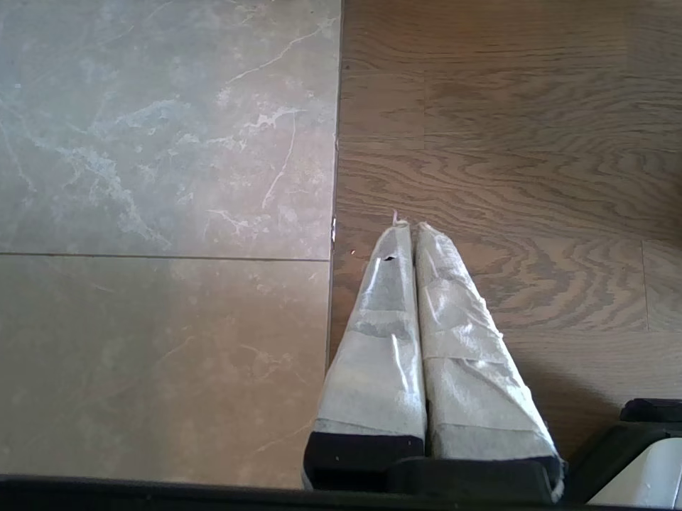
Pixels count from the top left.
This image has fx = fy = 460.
### I'd like the distance from the camera to the spot at (470,45). [m]
0.702 m

### Camera distance of the spot at (308,55), in m?
0.726 m

### Could you check if the spot at (219,428) is closer to the camera than 1 m? Write 1 for yes and 0 for no.
1

### Depth estimate for the spot at (221,88), please. [m]
0.725 m

### Say the depth of the spot at (22,125). [m]
0.740 m

### How far from the spot at (221,88) is the spot at (554,210), in m?
0.536 m

### distance camera the spot at (187,375)
[m]
0.633 m

